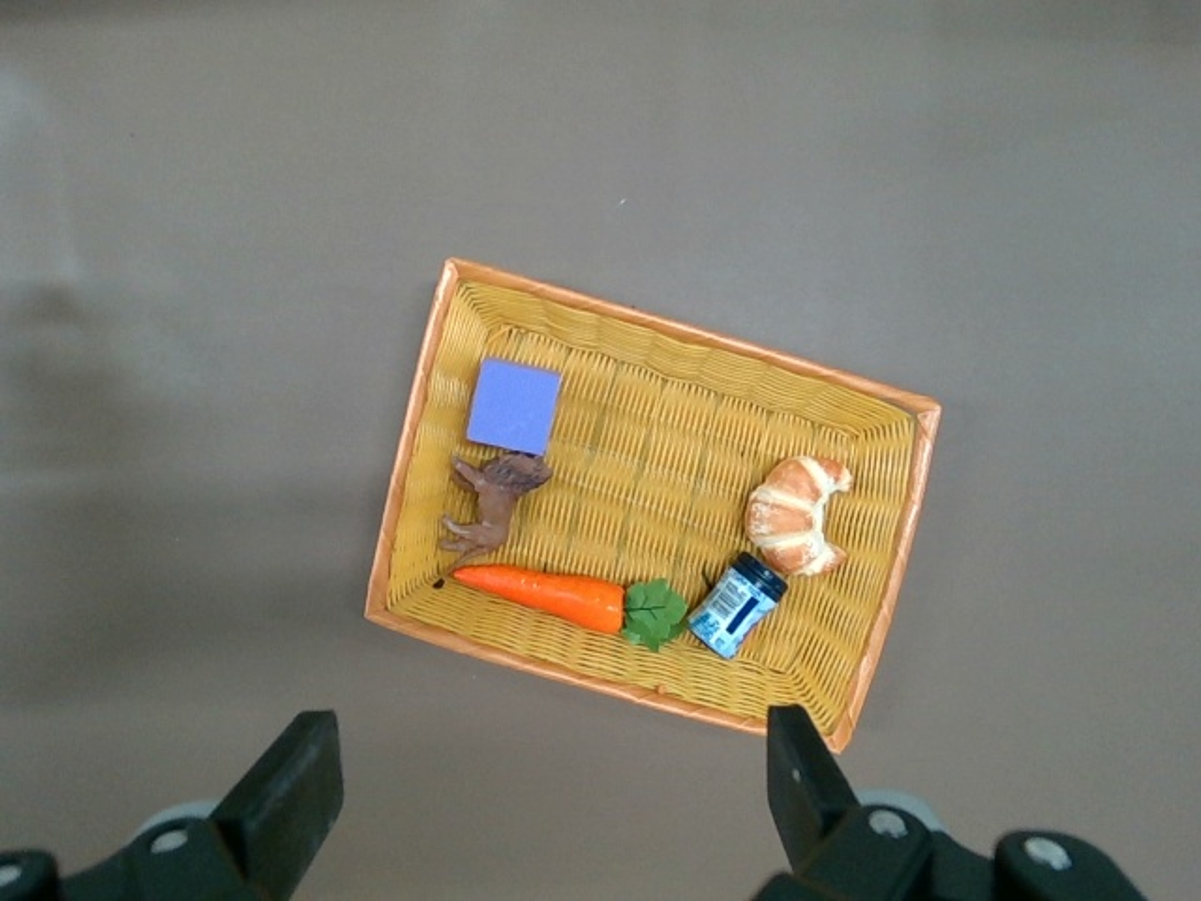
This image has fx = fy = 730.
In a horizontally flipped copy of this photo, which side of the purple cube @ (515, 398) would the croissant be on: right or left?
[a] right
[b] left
[b]
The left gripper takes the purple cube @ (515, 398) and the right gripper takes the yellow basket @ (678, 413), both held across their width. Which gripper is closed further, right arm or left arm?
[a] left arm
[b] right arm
[a]
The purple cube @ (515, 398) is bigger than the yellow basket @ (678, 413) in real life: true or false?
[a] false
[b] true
[a]
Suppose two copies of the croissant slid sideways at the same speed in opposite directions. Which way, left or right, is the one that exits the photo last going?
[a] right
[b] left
[b]
